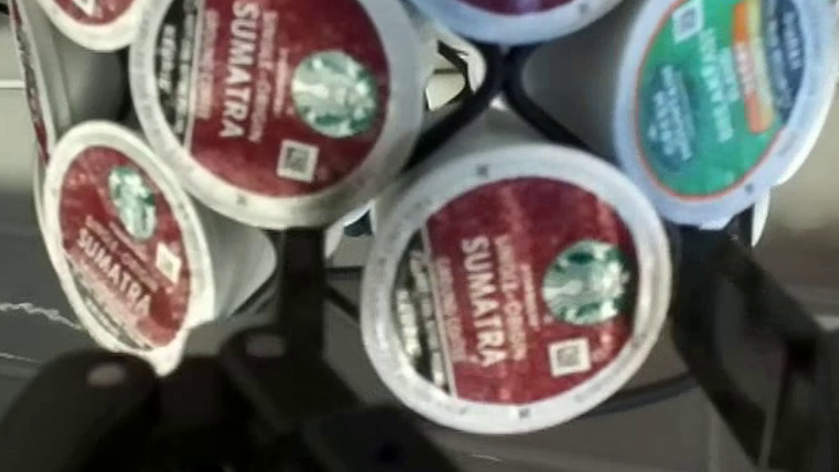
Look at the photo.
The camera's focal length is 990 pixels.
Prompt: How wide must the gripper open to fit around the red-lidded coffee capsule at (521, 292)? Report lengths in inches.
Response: Approximately 2.0 inches

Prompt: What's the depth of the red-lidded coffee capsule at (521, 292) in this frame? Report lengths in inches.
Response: Approximately 6.2 inches

